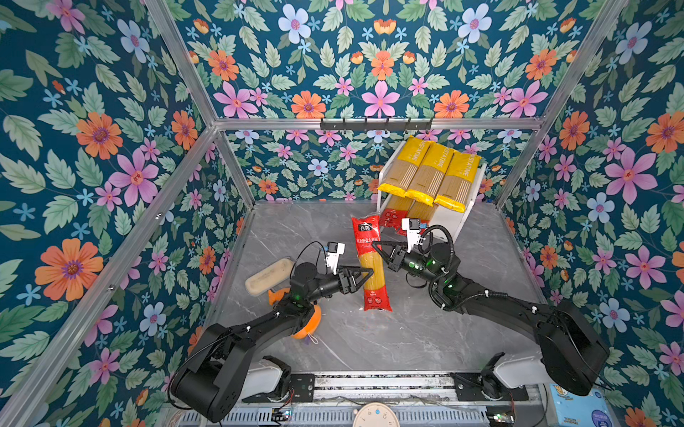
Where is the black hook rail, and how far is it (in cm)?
(409, 125), 93.6 cm
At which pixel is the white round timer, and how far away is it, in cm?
(374, 414), 69.4 cm
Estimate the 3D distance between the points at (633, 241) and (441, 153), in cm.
55.3
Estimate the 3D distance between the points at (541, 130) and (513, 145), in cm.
10.3
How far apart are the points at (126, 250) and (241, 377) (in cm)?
41.1
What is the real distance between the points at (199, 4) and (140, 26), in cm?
15.9
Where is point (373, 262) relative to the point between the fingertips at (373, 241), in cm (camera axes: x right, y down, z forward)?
0.0, 5.9, -0.1
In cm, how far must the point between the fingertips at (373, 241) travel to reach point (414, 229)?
12.4
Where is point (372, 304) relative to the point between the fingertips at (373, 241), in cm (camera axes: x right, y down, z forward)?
-0.3, 18.6, 2.4
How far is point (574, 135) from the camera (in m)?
0.835
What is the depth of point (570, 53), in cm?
78.9
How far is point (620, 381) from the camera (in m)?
0.698
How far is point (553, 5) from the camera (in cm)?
70.0
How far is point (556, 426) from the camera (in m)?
0.668
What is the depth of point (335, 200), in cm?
125.5
